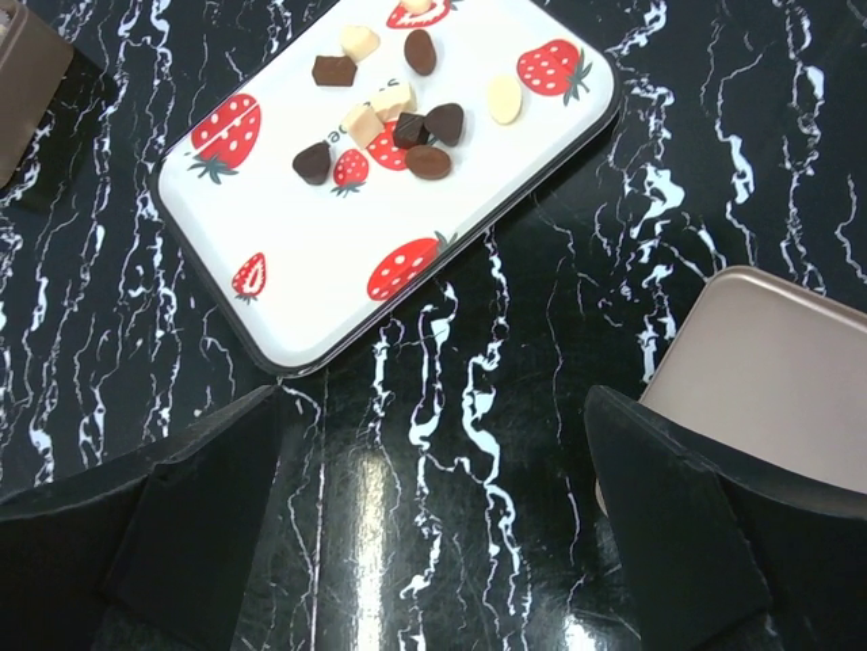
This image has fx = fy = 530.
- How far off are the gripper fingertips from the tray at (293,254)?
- Around 320 mm to the tray at (293,254).
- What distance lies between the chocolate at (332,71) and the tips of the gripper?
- approx 407 mm
